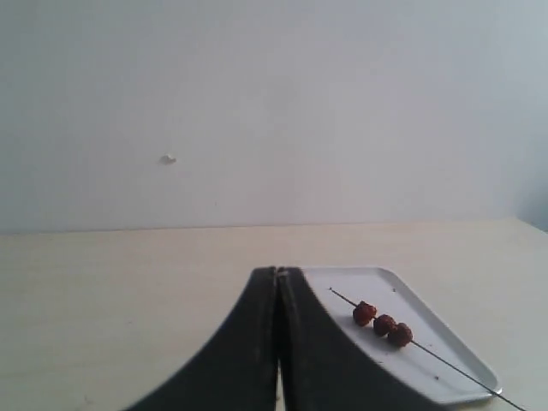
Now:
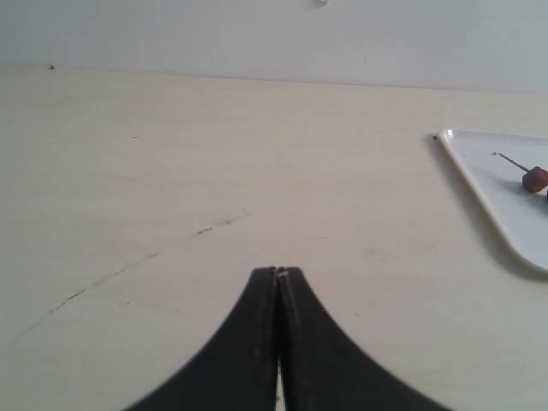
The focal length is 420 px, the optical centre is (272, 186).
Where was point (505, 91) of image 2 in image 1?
[338, 223]
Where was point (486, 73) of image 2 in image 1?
[320, 209]
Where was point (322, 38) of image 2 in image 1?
[174, 189]
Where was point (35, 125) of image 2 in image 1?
out of view
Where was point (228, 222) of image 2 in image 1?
out of view
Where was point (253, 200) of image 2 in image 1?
[95, 379]
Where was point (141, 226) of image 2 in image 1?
out of view
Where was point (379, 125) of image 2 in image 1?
[231, 269]
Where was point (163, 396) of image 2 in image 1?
on the gripper
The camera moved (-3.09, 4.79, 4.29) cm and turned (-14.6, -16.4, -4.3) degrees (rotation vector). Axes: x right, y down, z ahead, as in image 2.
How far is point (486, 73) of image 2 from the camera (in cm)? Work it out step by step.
Match in image 1: (320, 209)
Lens distortion: small
Without the rotation = (320, 209) rotated by (14.6, 16.4, 4.3) degrees = (454, 106)
Parallax in y = 106 - 73 = 33 px
Pixels from centre = 106 - 186 = -80 px
Depth = (focal length * move down - pixels from centre * move ahead) / parallax = (420 * 4.79 - (-80) * 4.29) / 33 = (2011.8 - (-343.2)) / 33 = 2355 / 33 = 71.4 cm
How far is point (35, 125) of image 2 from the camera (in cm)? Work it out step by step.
Match in image 1: out of view, so can't triangulate
Depth by eye ≈ 50.6 cm
